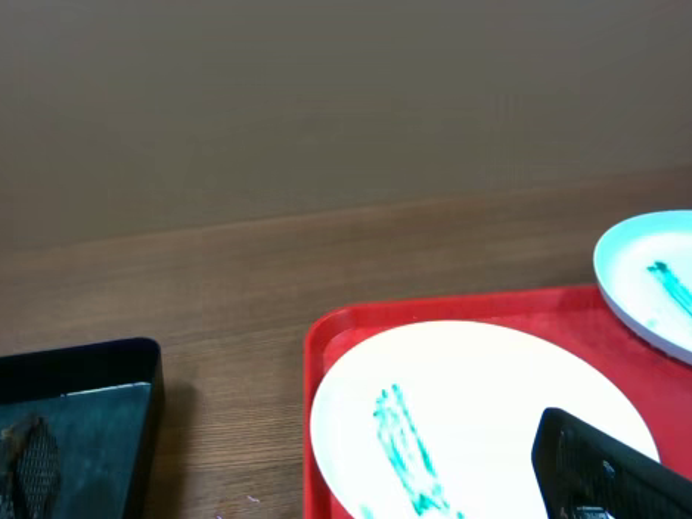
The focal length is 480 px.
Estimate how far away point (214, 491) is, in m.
0.28
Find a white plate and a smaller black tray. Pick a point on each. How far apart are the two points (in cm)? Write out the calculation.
White plate: pixel (478, 375), depth ≈ 33.0 cm
Smaller black tray: pixel (87, 385), depth ≈ 36.0 cm
Difference across the image ≈ 28.4 cm
Depth difference = 36.0 - 33.0 = 3.0 cm
Straight-line distance = √(difference across the image² + depth difference²) = √(28.4² + 3.0²) = 28.6 cm
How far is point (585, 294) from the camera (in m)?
0.38
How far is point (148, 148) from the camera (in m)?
0.57
